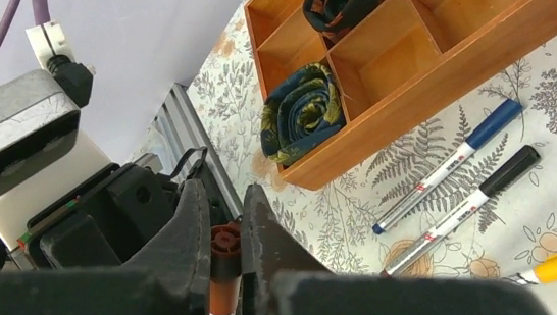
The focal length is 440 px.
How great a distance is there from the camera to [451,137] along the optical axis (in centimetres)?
35.5

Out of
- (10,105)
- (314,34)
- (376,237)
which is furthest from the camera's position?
(314,34)

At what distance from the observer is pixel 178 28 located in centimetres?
69.8

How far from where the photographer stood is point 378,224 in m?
0.369

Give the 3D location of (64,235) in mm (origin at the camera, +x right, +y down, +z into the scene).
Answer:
(-86, 32, 171)

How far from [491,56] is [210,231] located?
289 millimetres

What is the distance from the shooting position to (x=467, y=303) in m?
0.035

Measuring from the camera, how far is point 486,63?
0.329 meters

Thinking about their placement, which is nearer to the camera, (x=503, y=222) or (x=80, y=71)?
(x=80, y=71)

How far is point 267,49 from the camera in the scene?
49.8 centimetres

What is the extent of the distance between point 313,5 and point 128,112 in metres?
0.448

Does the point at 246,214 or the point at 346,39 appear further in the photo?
the point at 346,39

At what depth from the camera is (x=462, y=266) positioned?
32.3 centimetres

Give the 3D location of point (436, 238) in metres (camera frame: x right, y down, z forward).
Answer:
(0.112, 0.058, 0.334)

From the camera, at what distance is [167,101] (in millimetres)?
752

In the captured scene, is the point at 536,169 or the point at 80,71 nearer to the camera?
the point at 80,71

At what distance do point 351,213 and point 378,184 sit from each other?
3.7 centimetres

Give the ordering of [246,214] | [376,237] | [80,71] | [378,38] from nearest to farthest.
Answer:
[246,214]
[80,71]
[376,237]
[378,38]

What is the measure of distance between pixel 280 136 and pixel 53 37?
0.261m

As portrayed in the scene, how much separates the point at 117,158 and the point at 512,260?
0.677m

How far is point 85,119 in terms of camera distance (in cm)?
72.9

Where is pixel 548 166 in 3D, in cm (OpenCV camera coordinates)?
(17.2, 0.5, 30.1)

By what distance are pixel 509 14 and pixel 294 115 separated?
198 mm
